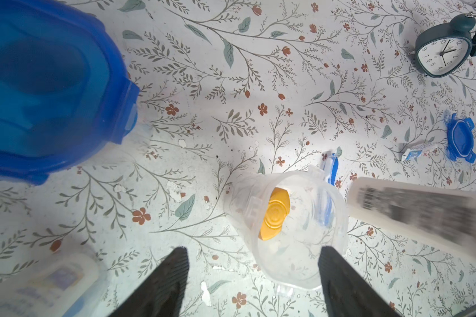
How far past the fingertips, in the pointing direction, is the small toothpaste tube at [418, 151]? Round it. Spell it out. ten inches
In the left-right direction, how far is the small toothpaste tube at [418, 151] from the fingers? Round it. Spell it out. right: twelve inches
